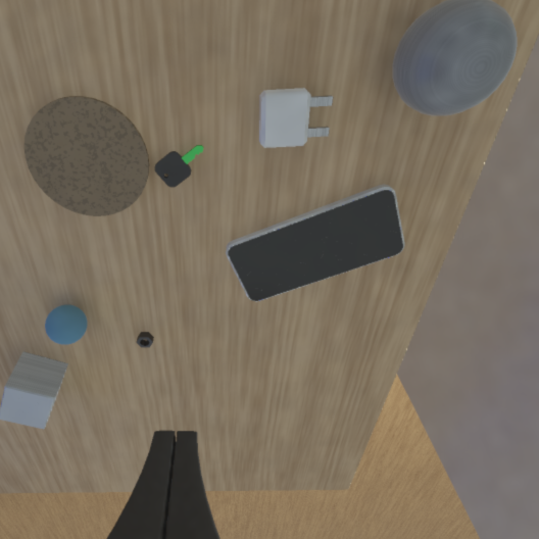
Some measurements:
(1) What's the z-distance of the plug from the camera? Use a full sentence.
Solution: From the viewpoint of this photo, the plug is 27.7 centimeters away.
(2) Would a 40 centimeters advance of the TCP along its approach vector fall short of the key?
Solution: no
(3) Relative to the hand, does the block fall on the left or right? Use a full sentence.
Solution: In this image, the block sits on the gripper's left.
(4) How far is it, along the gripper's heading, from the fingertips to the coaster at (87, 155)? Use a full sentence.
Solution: The coaster lies ahead of the gripper tips, along the gripper axis, by 23.2 centimeters.
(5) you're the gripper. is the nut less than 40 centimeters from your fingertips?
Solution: yes
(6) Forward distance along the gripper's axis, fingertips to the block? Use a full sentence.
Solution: The remaining forward travel before the fingers are even with the block is 19.4 centimeters.
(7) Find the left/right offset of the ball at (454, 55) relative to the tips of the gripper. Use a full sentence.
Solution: The horizontal offset in the image from the tool tip to the ball at (454, 55) is 14.7 centimeters right.
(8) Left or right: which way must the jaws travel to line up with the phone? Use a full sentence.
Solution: The phone lies to the gripper's right.
